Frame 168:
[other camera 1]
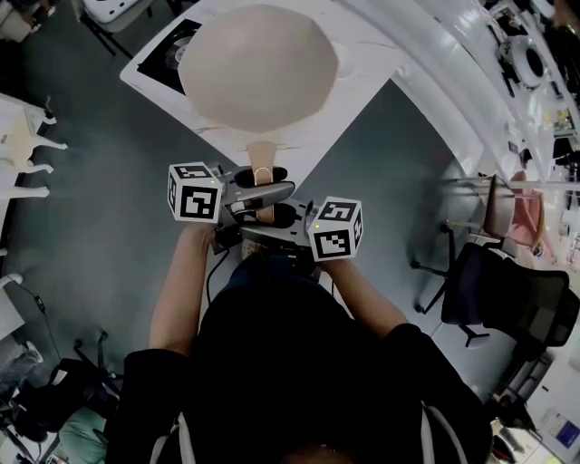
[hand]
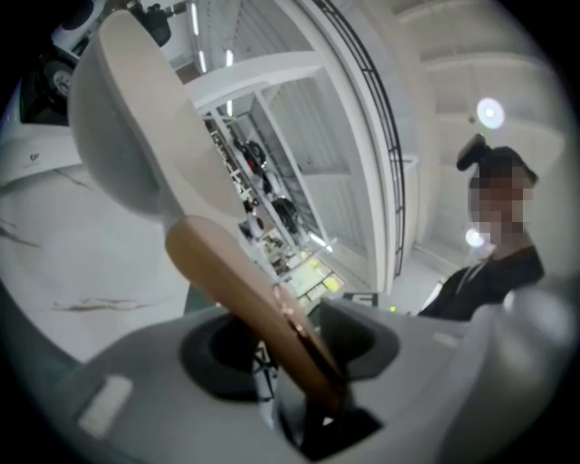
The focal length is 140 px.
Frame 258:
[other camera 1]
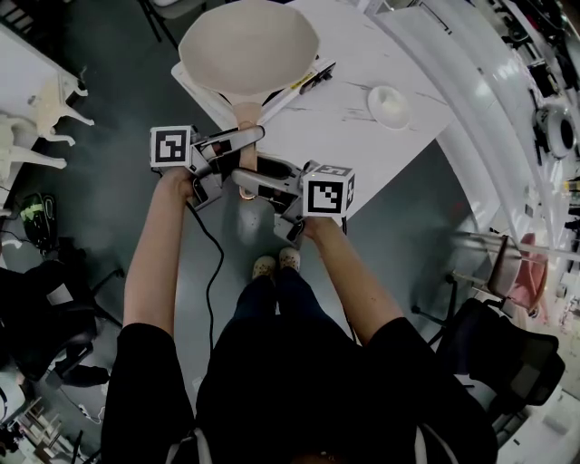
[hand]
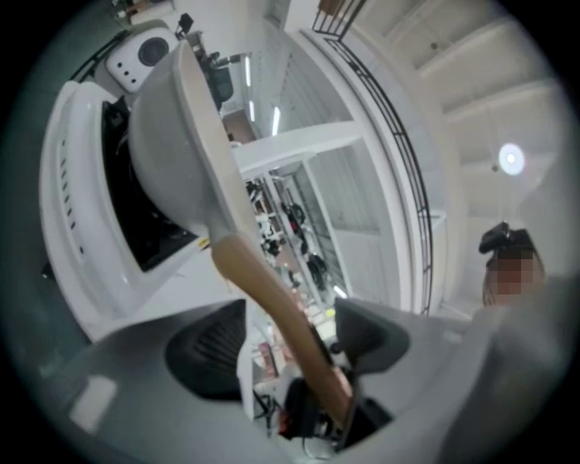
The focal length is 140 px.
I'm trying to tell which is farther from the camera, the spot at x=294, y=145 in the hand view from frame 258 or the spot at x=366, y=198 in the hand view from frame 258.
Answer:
The spot at x=366, y=198 in the hand view from frame 258.
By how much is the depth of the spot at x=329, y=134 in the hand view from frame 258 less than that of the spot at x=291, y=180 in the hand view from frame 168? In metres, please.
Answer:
0.36 m.
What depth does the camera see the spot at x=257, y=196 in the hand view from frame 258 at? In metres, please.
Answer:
1.68 m.
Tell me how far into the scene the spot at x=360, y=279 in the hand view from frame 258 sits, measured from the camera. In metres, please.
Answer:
3.15 m.
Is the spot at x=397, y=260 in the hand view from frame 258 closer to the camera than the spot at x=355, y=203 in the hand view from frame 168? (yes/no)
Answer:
Yes.
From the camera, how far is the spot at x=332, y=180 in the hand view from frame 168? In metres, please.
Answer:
2.45 m.
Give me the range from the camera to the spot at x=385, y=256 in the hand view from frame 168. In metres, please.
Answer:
2.41 m.
